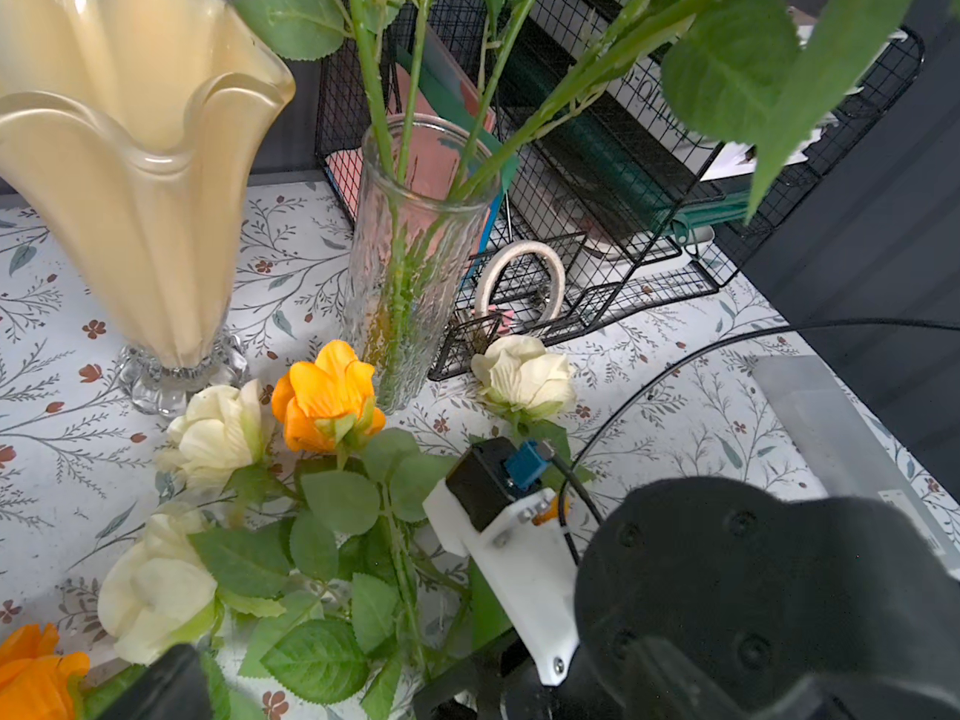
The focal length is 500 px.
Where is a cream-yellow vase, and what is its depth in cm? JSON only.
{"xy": [97, 76], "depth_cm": 25.9}
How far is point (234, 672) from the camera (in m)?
0.288
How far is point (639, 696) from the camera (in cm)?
8.9
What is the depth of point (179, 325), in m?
0.300
